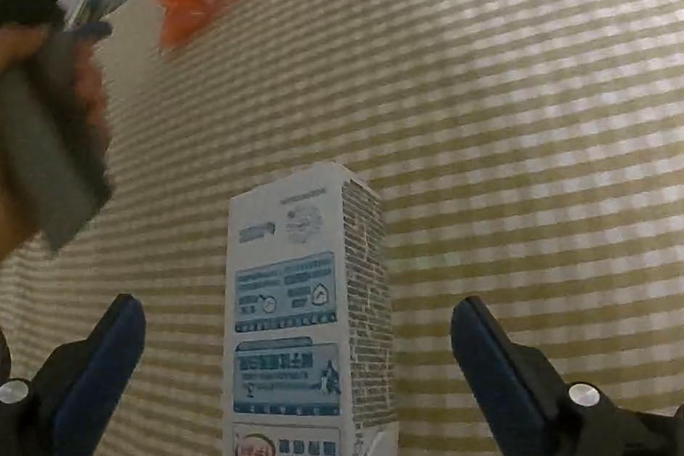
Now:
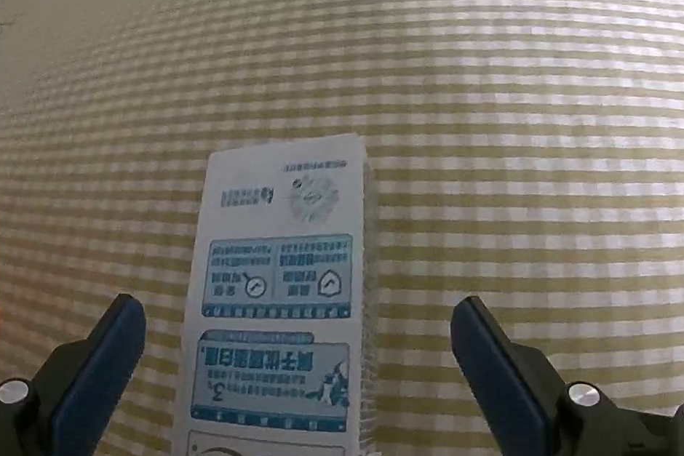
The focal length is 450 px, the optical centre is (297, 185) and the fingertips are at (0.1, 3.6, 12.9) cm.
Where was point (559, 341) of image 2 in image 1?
[561, 314]
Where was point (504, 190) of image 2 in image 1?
[495, 174]
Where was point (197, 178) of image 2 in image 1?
[225, 217]
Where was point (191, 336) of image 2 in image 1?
[229, 348]
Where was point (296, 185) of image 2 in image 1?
[290, 216]
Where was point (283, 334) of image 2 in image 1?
[290, 340]
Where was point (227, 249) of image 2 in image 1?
[247, 277]
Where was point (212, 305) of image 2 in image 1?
[241, 323]
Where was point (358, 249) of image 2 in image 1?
[340, 263]
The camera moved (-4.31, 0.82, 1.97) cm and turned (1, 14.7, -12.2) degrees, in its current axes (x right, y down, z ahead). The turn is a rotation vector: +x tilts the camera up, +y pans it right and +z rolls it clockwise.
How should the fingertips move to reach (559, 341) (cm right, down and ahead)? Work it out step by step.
Match in image 1: (561, 314)
Lens distortion: too large to triangulate
Estimated depth: about 11.9 cm
Right of the camera: about 8.4 cm
Down from the camera: about 5.0 cm
Offset = (right, down, depth) - fingertips = (8.4, 5.0, 11.9) - (0.1, 3.6, 12.9) = (8.3, 1.4, -1.0) cm
Would the fingertips close on that exact spot? no
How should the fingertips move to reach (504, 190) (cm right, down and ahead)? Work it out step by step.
Match in image 1: (495, 174)
Lens distortion: significant, but it mostly cancels in the depth
Corrected for the turn = (495, 174) rotated by (-1, -14.7, 12.2) degrees = (367, 210)
Disparity in x = 367 - 504 = -137 px
Pixels from centre = 367 - 297 = 70 px
Depth = (focal length * move right - pixels from centre * move ahead) / disparity = (450 * (-4.31) - 70 * 1.97) / (-137) = (-1939.5 - 137.9) / (-137) = -2077.4 / (-137) = 15.2 cm
Right of the camera: about 7.6 cm
Down from the camera: about 0.2 cm
Offset = (right, down, depth) - fingertips = (7.6, 0.2, 15.2) - (0.1, 3.6, 12.9) = (7.5, -3.4, 2.3) cm
Would the fingertips close on that exact spot? no
